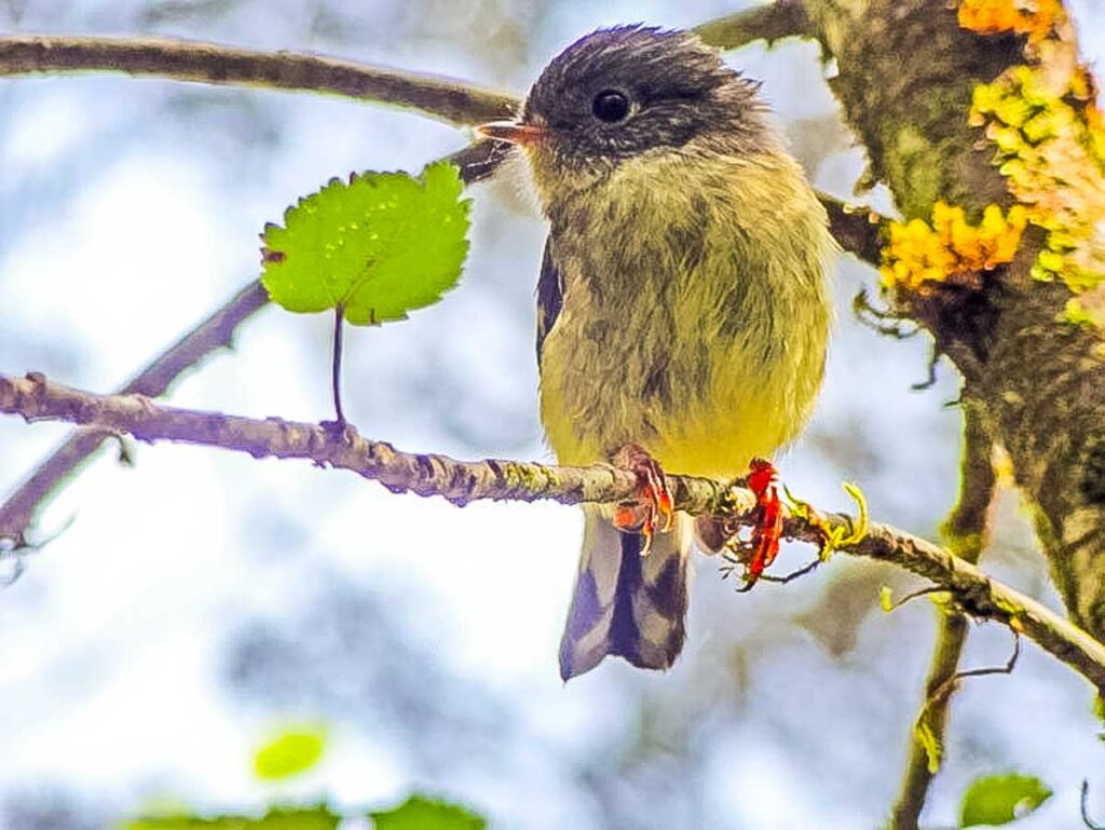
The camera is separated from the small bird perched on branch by 35.6 cm.
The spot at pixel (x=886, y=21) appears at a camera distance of 35.9 cm.
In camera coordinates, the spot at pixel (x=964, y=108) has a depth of 34.6 cm.
